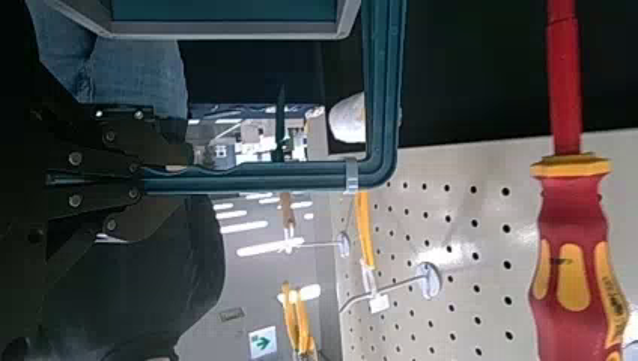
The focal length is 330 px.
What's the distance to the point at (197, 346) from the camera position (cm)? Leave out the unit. 320.6
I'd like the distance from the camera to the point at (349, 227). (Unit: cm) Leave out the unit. 47.0
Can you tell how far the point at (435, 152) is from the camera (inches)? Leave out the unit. 12.2
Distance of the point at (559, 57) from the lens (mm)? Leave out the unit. 130
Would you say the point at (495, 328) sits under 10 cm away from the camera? No
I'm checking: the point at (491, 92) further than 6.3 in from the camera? Yes
